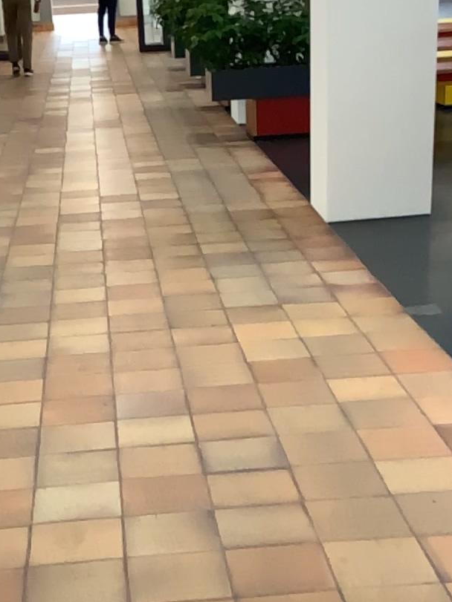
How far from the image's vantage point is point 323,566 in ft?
9.47

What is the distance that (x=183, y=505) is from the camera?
3.23 meters

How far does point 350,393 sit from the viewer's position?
13.1 ft

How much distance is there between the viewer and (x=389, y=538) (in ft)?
9.90

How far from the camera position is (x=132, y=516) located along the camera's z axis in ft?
10.4

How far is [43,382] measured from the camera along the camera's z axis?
420 cm

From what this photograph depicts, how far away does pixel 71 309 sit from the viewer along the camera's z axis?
4979 mm
